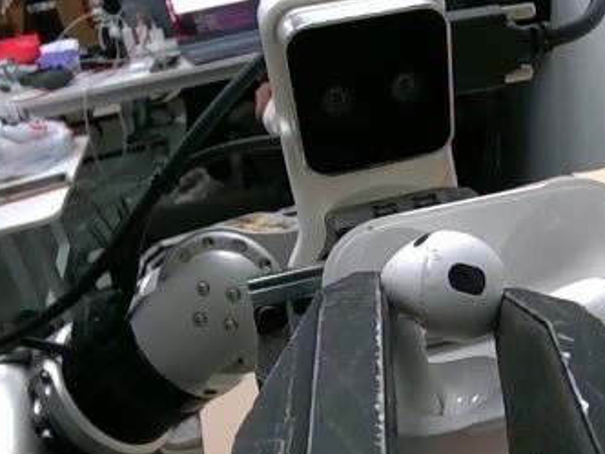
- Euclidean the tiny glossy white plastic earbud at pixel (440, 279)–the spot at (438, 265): 0.002 m.
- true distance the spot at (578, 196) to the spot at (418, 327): 0.051 m.
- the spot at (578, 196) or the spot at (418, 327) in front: The spot at (418, 327).
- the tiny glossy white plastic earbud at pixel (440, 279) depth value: 0.094 m.
